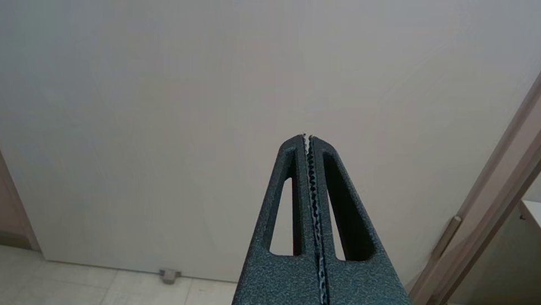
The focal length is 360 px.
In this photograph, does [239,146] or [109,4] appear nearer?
[109,4]

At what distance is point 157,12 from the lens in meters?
0.52

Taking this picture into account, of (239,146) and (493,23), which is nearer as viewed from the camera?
(493,23)

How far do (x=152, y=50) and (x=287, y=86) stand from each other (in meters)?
0.22

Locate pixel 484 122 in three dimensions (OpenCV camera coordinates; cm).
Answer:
(34.6, -4.8, 57.5)

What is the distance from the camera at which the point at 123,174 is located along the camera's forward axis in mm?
703

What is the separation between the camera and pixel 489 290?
29.92 inches

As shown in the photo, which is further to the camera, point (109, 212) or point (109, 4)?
point (109, 212)

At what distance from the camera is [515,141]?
575 millimetres

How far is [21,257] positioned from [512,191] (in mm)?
1111

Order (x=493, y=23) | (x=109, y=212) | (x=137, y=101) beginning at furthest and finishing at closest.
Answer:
1. (x=109, y=212)
2. (x=137, y=101)
3. (x=493, y=23)

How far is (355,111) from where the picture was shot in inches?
23.09

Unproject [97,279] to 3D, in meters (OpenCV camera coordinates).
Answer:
(-0.427, 0.313, 0.855)

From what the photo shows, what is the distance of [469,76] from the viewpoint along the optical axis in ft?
1.76

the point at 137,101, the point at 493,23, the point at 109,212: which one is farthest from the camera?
the point at 109,212

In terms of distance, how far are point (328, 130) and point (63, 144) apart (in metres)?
0.50

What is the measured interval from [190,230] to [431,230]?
514 mm

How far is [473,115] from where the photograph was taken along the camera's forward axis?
1.871 ft

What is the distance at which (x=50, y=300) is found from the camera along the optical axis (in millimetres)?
804

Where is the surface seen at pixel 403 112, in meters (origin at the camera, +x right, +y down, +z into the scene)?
(0.214, -0.064, 0.579)

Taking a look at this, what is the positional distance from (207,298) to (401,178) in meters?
0.54

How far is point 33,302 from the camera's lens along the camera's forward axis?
798mm

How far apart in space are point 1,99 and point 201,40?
0.39 metres
